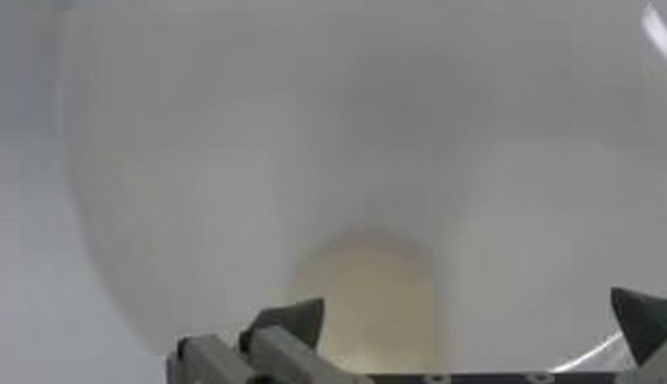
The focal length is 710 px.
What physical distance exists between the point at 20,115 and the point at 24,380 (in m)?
0.121

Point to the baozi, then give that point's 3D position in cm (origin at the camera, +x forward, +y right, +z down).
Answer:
(365, 300), at (35.0, 1.7, 5.2)

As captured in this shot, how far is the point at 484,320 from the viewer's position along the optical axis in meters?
0.358

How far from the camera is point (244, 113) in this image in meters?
0.333

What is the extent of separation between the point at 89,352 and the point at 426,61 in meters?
0.207

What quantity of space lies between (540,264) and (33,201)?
0.241 metres

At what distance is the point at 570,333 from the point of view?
1.170 feet

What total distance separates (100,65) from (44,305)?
0.115 metres

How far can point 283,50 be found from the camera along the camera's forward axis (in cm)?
32.9

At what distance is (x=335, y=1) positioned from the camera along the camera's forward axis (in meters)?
0.327

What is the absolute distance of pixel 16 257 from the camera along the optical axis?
343 millimetres

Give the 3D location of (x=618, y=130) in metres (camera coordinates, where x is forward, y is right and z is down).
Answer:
(0.344, 0.145, -0.031)

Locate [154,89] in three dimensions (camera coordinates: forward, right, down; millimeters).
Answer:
(321, -76, -45)

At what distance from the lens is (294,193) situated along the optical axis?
1.123 feet

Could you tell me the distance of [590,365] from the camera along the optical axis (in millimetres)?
356
